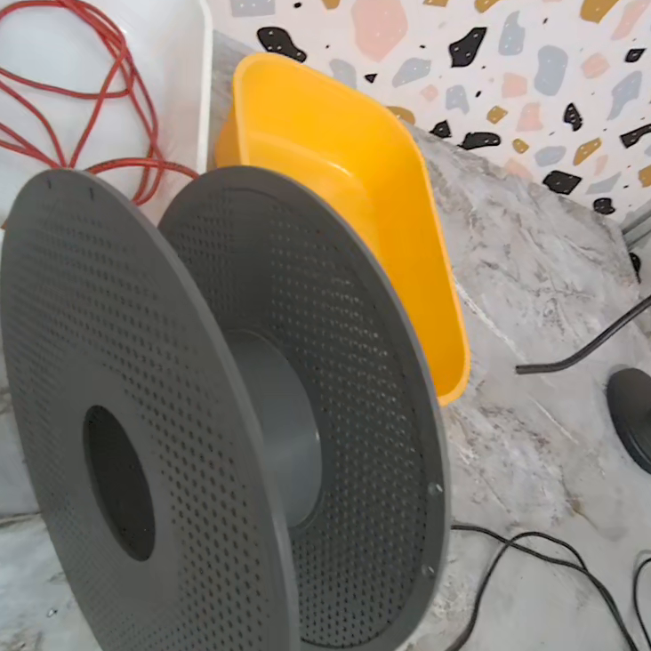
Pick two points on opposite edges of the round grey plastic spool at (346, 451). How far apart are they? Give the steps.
Real span ≈ 16.3 cm
Edges: (250, 167), (408, 636)
Span in the image = √((408 - 250)² + (636 - 167)²) = 495 px
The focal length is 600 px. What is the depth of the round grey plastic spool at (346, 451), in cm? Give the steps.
Distance from the camera = focal length · real span / span in the image = 600 · 16.3 / 495 = 19.8 cm
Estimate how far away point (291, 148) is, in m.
0.48
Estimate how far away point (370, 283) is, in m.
0.19
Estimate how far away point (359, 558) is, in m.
0.22
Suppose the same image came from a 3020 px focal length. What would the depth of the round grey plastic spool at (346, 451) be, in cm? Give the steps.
Distance from the camera = focal length · real span / span in the image = 3020 · 16.3 / 495 = 99.4 cm
